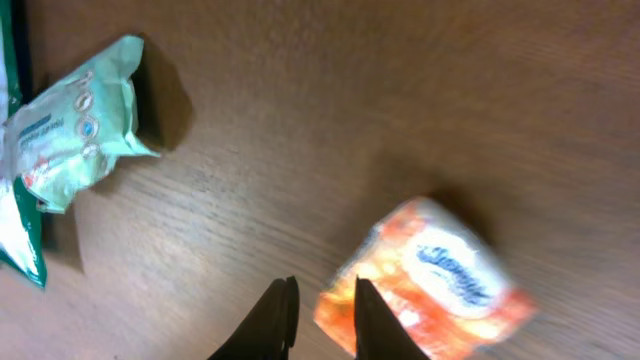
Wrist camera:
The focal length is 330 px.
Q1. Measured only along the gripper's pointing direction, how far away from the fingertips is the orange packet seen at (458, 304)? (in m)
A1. 0.017 m

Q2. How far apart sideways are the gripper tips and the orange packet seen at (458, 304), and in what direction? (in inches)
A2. 2.0 in right

